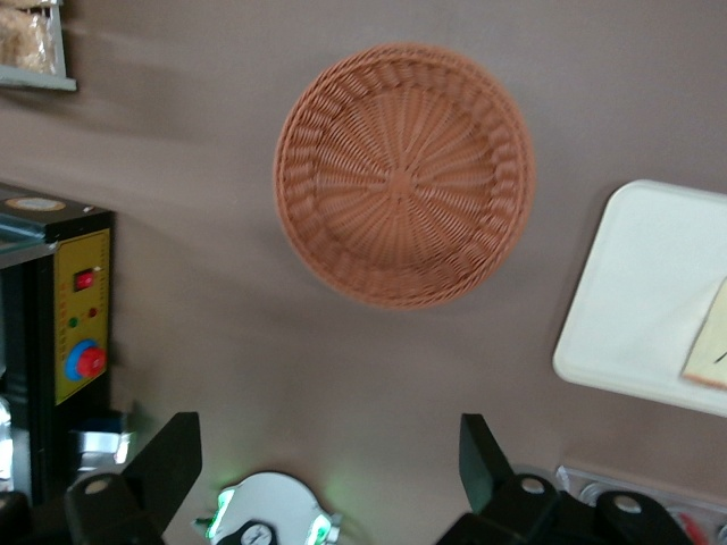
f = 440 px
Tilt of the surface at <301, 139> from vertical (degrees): 33
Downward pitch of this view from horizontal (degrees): 72
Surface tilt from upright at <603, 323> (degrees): 90
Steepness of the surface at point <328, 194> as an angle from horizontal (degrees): 2
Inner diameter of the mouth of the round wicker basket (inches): 11
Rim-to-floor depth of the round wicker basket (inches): 2
